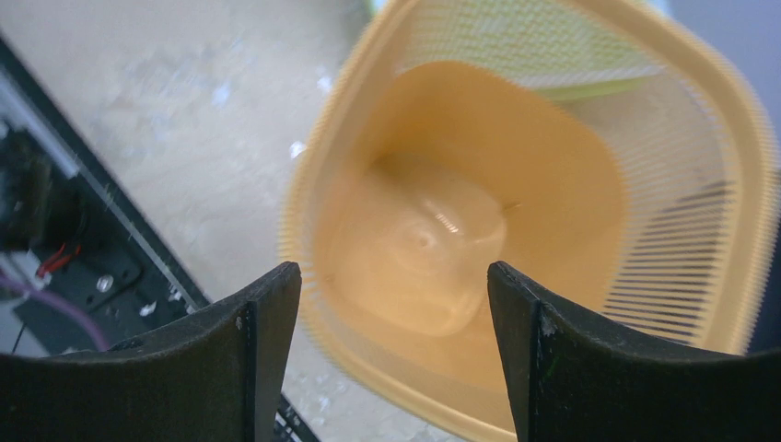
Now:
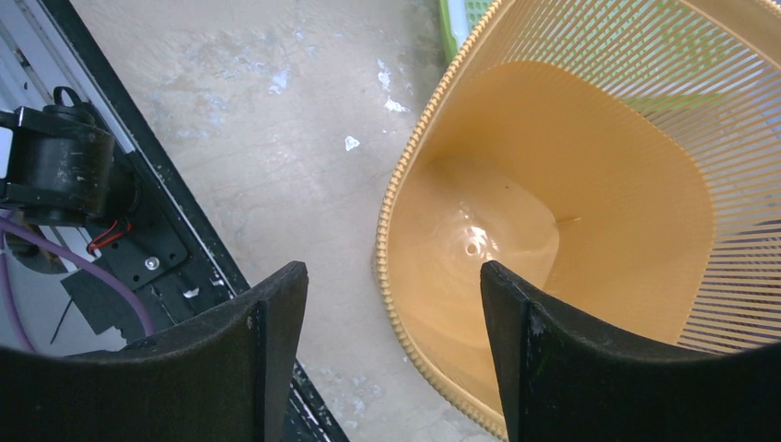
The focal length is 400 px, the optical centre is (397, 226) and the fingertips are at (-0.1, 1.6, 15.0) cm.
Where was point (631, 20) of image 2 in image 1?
[533, 15]
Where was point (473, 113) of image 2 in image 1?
[405, 111]
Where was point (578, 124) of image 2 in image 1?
[503, 117]
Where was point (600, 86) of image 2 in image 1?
[518, 78]
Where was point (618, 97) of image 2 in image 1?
[533, 89]
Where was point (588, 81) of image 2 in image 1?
[506, 74]
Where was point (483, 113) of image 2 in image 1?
[413, 112]
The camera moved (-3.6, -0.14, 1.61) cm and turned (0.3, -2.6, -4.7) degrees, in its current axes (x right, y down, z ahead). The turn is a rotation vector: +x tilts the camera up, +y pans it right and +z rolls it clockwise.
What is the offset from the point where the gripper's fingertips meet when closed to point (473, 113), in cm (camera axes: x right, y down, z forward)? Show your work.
Same point in image 1: (405, 111)
Lens distortion: small
Corrected for the turn = (405, 111) rotated by (-0.3, 2.6, 4.7) degrees = (432, 115)
Disparity in x = 432 - 473 = -41 px
Pixels from centre = 432 - 397 = 35 px
Depth = (focal length * move right - pixels from centre * move ahead) / disparity = (400 * (-3.6) - 35 * 1.61) / (-41) = (-1440 - 56.35) / (-41) = -1496.35 / (-41) = 36.5 cm
Right of the camera = (x - centre x) * depth / focal length = (473 - 397) * 36.5 / 400 = 6.9 cm
Down from the camera = (y - centre y) * depth / focal length = (113 - 226) * 36.5 / 400 = -10.3 cm
From the fingertips = (right, down, depth) - fingertips = (6.9, -10.3, 36.5) - (-0.1, 1.6, 15.0) = (7.0, -11.9, 21.5) cm
Between the fingers? no
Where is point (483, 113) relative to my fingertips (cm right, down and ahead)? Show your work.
Same point in image 1: (413, 112)
Lens distortion: small
Corrected for the turn = (413, 112) rotated by (-0.3, 2.6, 4.7) degrees = (440, 116)
Disparity in x = 440 - 483 = -43 px
Pixels from centre = 440 - 397 = 43 px
Depth = (focal length * move right - pixels from centre * move ahead) / disparity = (400 * (-3.6) - 43 * 1.61) / (-43) = (-1440 - 69.23) / (-43) = -1509.23 / (-43) = 35.1 cm
Right of the camera = (x - centre x) * depth / focal length = (483 - 397) * 35.1 / 400 = 7.5 cm
Down from the camera = (y - centre y) * depth / focal length = (113 - 226) * 35.1 / 400 = -9.9 cm
From the fingertips = (right, down, depth) - fingertips = (7.5, -9.9, 35.1) - (-0.1, 1.6, 15.0) = (7.6, -11.5, 20.1) cm
Between the fingers? no
